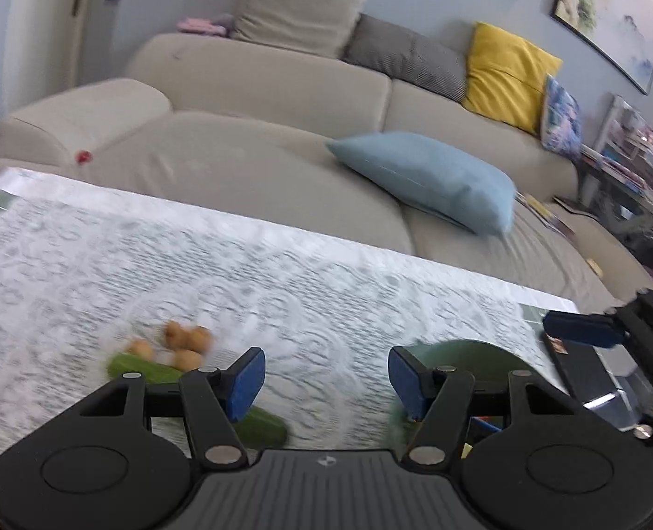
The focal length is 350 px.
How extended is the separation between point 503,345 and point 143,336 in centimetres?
45.8

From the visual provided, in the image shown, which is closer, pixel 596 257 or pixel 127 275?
pixel 127 275

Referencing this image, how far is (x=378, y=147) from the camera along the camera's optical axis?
758 millimetres

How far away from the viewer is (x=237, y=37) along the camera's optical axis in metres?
1.062

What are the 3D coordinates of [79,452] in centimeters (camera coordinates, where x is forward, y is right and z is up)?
(5.0, -5.1, -3.8)

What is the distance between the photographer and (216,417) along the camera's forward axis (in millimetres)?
74

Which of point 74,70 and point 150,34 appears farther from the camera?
point 74,70

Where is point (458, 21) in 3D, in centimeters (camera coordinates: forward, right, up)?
(109.2, 54.5, 100.9)

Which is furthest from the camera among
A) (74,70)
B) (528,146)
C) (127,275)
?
(74,70)

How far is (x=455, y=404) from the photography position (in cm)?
7.8

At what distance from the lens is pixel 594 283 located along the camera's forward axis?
2.561 feet

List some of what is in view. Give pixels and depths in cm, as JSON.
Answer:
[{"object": "light blue pillow", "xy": [431, 179], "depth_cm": 71.1}, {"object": "cucumber", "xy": [259, 421], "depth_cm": 23.7}, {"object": "yellow cushion", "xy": [507, 76], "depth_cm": 109.7}, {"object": "beige sofa", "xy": [254, 96], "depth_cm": 108.0}]

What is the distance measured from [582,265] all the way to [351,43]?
43.42 inches

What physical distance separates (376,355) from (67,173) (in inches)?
26.73

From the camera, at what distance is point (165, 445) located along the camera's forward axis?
0.058 m

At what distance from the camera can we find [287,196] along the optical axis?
0.634m

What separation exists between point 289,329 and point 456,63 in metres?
1.280

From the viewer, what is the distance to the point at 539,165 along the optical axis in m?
1.227
